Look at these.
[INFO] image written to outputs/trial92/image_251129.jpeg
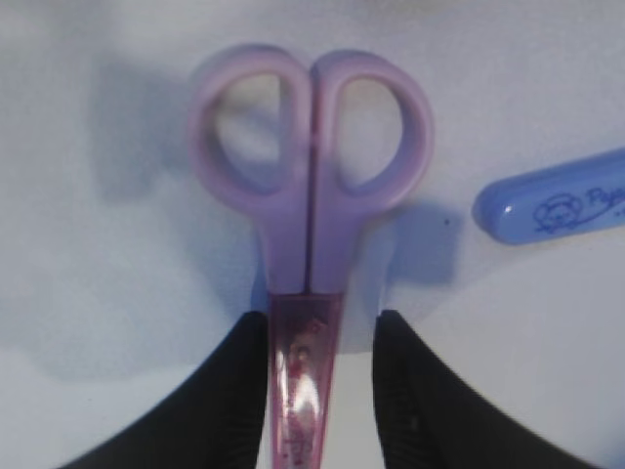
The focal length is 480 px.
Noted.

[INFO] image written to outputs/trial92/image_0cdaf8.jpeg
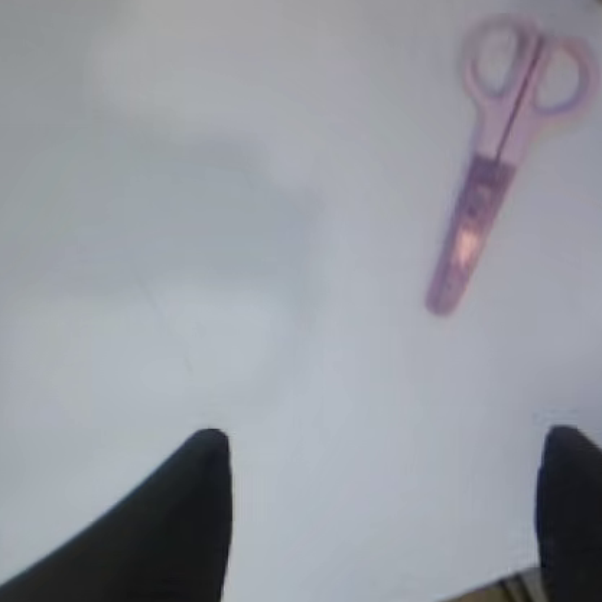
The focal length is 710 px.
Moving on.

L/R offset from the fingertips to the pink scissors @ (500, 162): 1.9 inches right
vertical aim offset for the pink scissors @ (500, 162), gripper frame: 0.8 inches up
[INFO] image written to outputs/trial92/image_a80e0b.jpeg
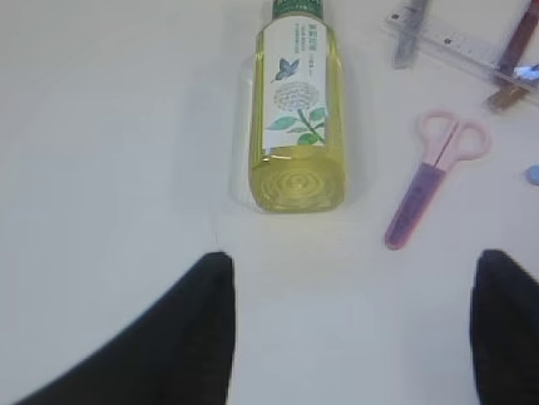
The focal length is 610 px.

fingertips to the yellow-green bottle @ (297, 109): 10.7 inches
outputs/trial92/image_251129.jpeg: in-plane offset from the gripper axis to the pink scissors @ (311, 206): 0.1 inches left and 1.5 inches up
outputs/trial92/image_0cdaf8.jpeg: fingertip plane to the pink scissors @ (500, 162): 7.3 inches
